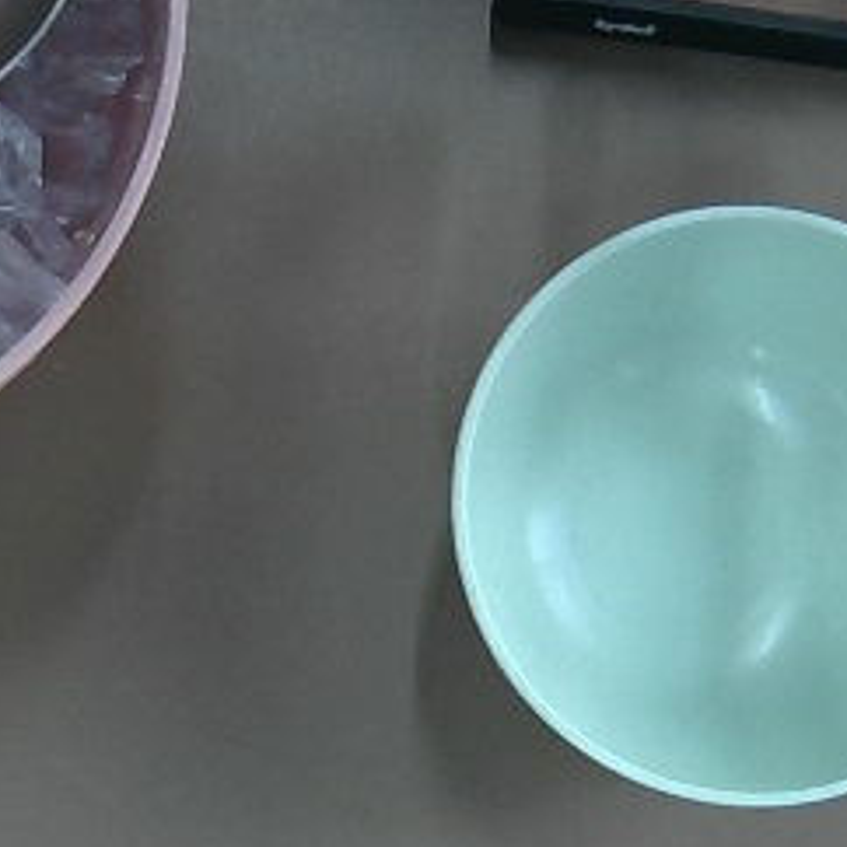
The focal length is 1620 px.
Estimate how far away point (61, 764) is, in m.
0.401
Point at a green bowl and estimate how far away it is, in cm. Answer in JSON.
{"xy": [754, 474], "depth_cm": 40.8}
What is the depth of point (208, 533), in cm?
40.7
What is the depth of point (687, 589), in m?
0.408
